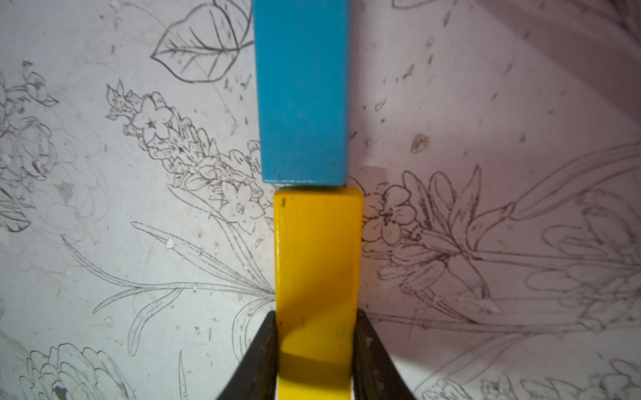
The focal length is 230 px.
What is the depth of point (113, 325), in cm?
13.6
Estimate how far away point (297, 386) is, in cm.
8.7
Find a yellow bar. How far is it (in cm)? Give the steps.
Location: (317, 218)
Endpoints: (275, 293), (357, 293)
Span in the image = 357 - 275 = 82 px
Actual span: about 2.9 cm
Depth = focal length * actual span / span in the image = 230 * 2.9 / 82 = 8.1 cm
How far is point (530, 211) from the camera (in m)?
0.075
